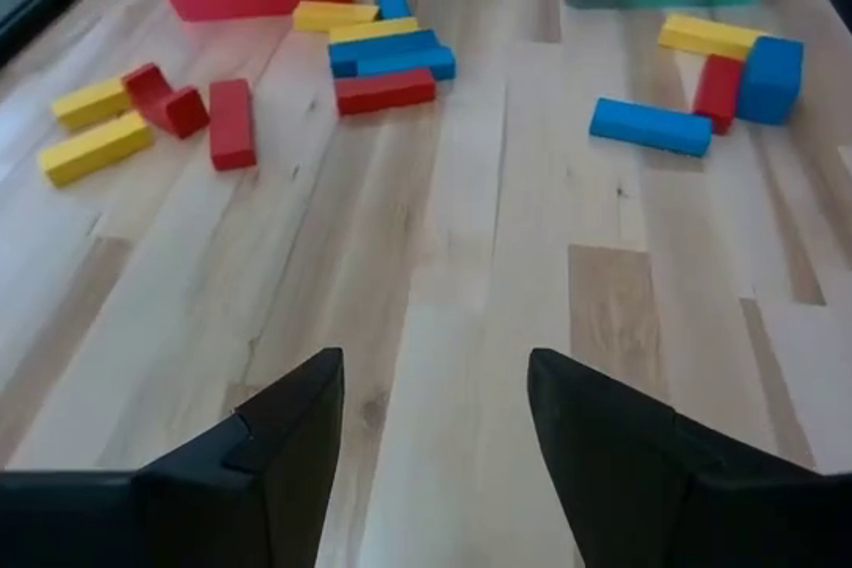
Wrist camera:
[request] What's the distance from the claw tips to the loose blocks @ <384, 71>?
[reply] 34.1 cm
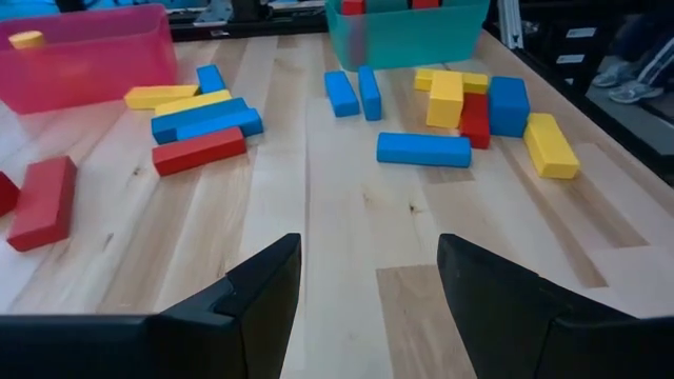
[request] What's the distance from the claw tips to the blocks?
[reply] 18.4 cm
